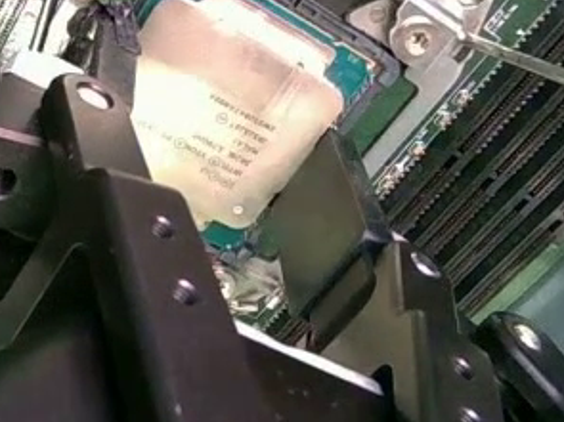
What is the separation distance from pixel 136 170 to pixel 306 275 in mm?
52

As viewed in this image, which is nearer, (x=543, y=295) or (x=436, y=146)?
(x=436, y=146)

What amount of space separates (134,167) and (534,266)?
120mm

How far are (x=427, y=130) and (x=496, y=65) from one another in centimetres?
1.9

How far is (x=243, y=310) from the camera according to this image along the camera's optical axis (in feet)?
0.607

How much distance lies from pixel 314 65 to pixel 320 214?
2.9 cm

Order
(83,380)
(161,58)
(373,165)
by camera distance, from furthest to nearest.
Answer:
(373,165) > (161,58) > (83,380)

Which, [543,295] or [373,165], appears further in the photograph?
[543,295]

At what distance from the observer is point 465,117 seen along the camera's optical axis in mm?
165

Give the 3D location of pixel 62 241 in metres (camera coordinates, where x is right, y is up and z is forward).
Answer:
(-0.027, -0.004, 0.092)

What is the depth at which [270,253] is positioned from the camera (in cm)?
17.7

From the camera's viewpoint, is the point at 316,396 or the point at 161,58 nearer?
the point at 316,396

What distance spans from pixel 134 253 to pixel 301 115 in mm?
80

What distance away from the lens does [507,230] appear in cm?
18.2

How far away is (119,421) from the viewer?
71mm

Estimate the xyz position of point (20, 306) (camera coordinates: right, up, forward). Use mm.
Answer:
(-34, -13, 97)

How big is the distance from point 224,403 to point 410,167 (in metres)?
0.109

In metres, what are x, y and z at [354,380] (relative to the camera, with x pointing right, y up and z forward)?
(0.009, -0.021, 0.099)

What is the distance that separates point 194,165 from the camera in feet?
0.518

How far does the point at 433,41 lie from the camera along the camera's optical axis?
0.151 m

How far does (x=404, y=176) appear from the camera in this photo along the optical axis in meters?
0.172

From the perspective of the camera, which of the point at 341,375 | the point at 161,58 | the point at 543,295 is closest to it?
the point at 341,375

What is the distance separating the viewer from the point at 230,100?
151mm
